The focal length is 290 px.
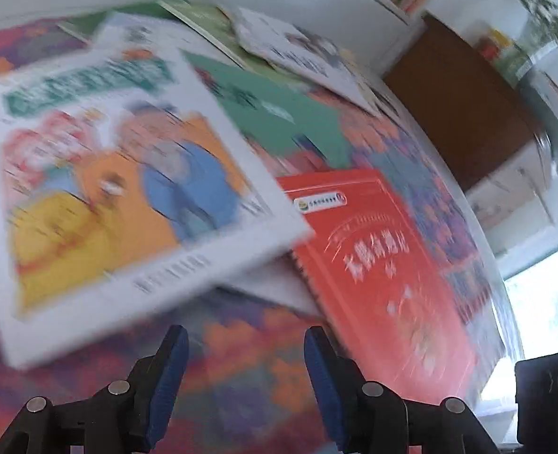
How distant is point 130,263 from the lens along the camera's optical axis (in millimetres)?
116

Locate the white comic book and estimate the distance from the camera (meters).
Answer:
(115,198), 0.126 meters

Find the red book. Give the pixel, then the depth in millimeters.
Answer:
[379,274], 203 millimeters

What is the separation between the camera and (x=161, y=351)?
0.09 meters

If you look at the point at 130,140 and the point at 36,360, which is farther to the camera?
the point at 130,140

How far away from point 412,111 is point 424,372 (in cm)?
59.4

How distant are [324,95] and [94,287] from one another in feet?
1.12

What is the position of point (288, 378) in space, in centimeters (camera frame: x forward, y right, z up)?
(13.7, 0.7, -7.8)

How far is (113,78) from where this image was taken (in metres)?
0.16

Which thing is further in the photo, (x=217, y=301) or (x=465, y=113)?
(x=465, y=113)

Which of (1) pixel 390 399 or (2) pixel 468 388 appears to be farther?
(2) pixel 468 388

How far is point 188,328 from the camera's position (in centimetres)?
12.6

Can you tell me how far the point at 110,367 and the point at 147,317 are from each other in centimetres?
3.0

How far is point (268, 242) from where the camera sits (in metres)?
0.16

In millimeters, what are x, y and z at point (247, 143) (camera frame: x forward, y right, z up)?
(202, -21, 60)

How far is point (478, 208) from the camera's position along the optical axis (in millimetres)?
702

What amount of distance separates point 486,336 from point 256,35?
485 millimetres

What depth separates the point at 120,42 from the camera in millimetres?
213

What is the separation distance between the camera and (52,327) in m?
0.09

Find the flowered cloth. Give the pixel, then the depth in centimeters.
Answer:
[256,406], 12.0 centimeters
